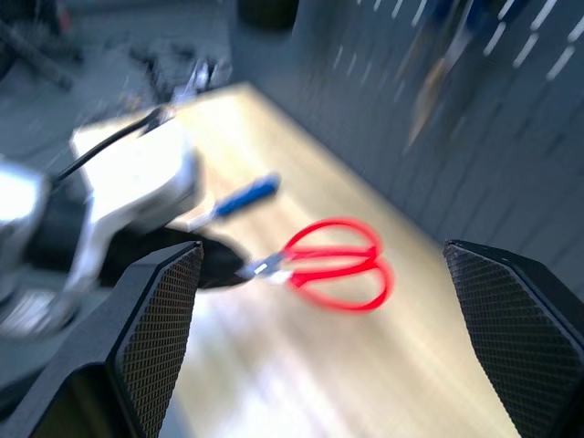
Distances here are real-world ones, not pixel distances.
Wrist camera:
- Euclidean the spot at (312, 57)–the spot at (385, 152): 155 mm
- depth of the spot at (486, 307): 83 mm
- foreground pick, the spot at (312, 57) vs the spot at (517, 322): the spot at (517, 322)
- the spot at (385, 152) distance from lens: 400 mm
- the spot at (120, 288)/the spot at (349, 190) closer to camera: the spot at (120, 288)
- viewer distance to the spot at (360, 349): 308 mm
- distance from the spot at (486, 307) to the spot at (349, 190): 371 mm
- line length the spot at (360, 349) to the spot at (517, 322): 253 mm
